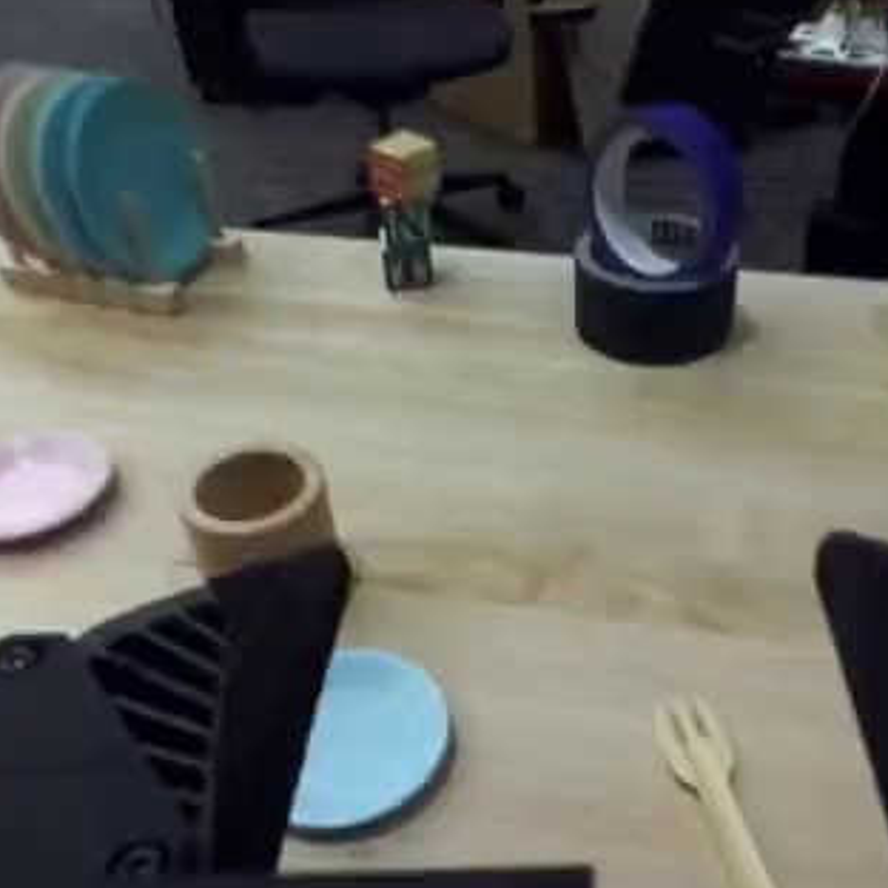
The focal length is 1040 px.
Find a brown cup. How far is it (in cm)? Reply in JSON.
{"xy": [254, 510], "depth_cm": 44.1}
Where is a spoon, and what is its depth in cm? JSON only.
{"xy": [690, 735], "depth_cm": 39.2}
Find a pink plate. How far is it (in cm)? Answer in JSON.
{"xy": [32, 482], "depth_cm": 50.7}
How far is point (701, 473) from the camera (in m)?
0.51
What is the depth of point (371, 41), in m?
2.04
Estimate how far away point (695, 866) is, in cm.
35.4
